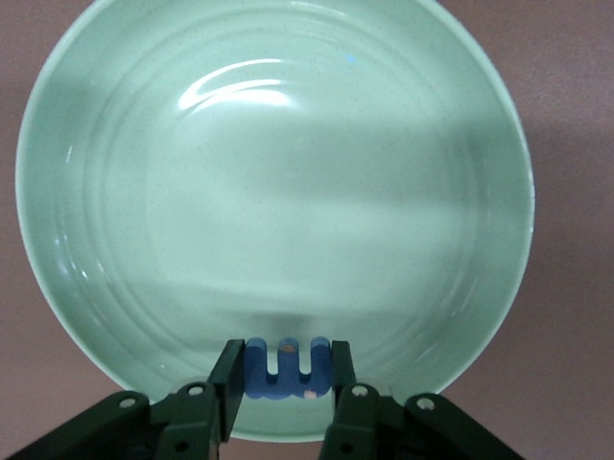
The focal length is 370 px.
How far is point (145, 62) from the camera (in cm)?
14.3
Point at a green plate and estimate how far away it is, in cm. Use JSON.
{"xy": [273, 172], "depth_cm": 15.9}
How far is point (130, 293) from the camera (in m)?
0.176
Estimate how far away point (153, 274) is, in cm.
17.5
